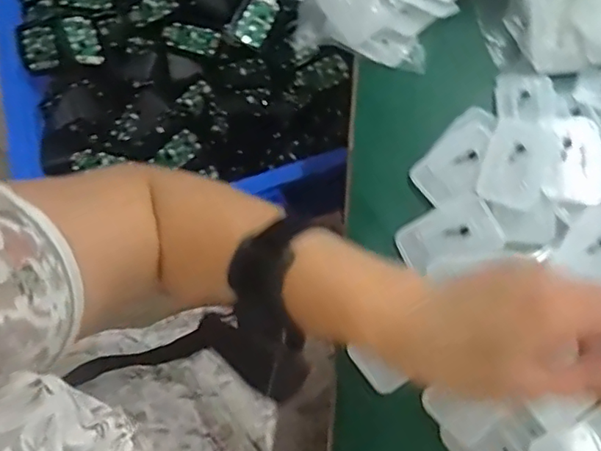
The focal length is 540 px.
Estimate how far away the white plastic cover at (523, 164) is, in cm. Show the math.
Edge pixels: (533, 122), (508, 209)
Real size: about 6.7 cm
Apparent size = sqrt((533 - 508)^2 + (209 - 122)^2) = 91 px
Distance = focal length * real size / apparent size = 540 * 6.7 / 91 = 39.8 cm
